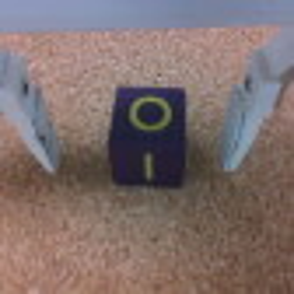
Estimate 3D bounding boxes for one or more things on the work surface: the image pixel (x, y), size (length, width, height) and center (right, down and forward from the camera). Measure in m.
1. dark purple cube: [148, 124], [0.038, 0.035, 0.036], [0.001, -0.003, 0.182] m

